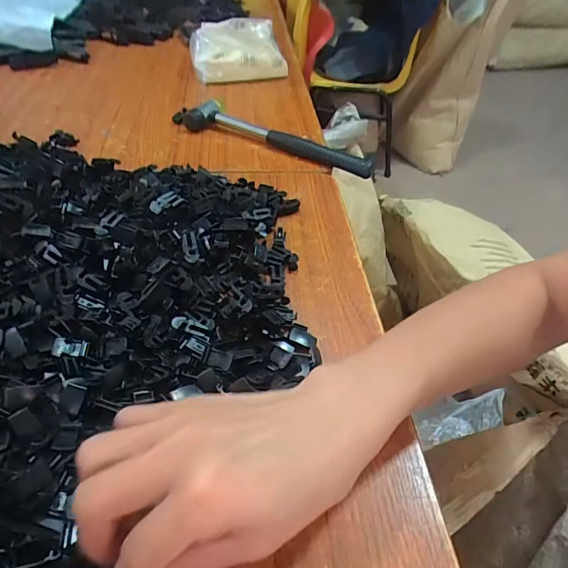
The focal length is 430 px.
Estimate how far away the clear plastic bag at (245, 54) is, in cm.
67.5
